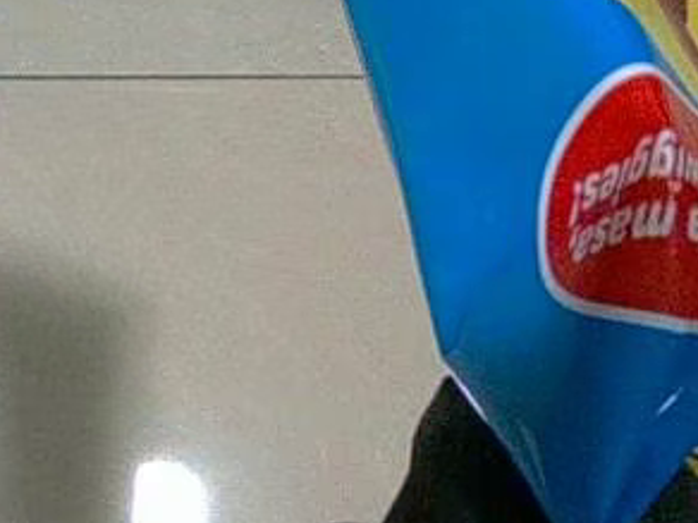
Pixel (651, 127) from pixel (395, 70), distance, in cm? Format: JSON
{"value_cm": 2}
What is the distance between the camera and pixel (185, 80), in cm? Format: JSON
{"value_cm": 72}
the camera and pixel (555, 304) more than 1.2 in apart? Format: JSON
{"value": true}
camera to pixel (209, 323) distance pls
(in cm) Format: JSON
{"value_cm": 68}
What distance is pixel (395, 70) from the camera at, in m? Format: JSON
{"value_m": 0.08}
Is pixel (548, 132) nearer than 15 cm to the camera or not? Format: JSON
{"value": true}
